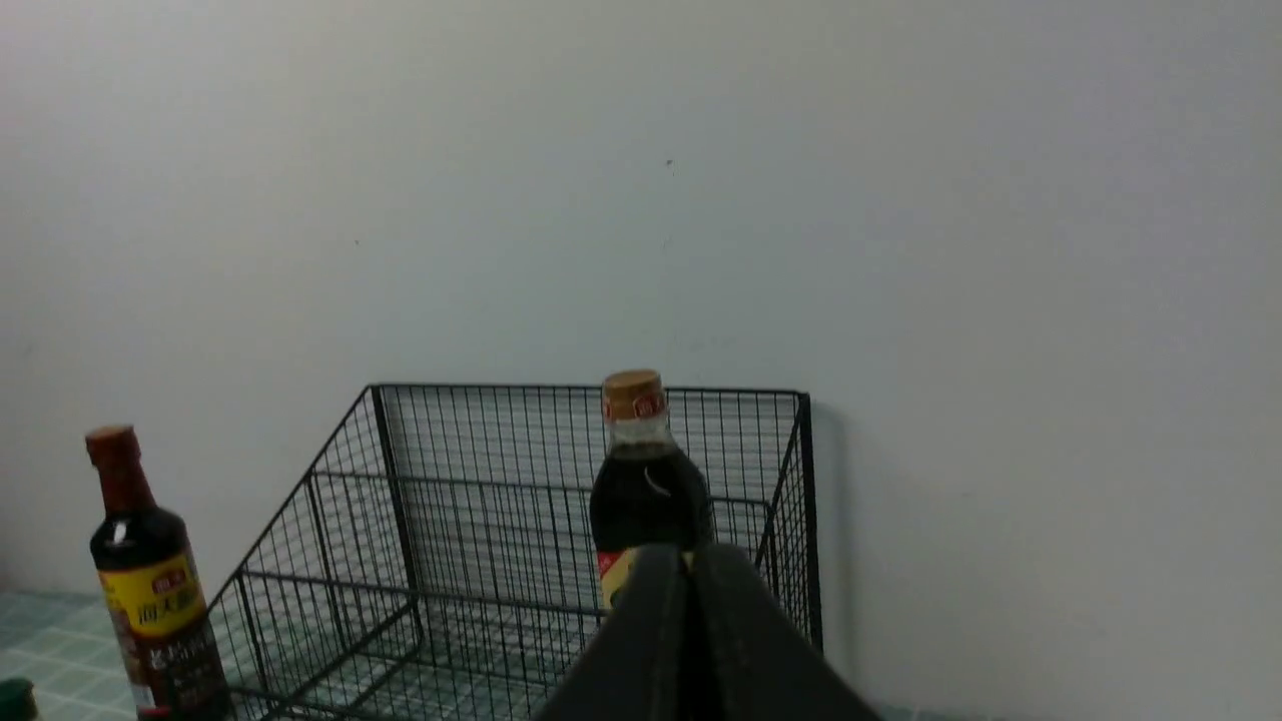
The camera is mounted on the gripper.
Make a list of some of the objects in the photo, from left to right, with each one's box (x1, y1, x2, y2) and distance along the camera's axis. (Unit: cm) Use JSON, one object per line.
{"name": "dark sauce bottle", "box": [86, 426, 230, 721], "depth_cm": 50.7}
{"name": "black wire basket", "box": [210, 385, 821, 721], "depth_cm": 76.3}
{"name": "dark sauce bottle", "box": [590, 371, 713, 610], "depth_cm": 48.0}

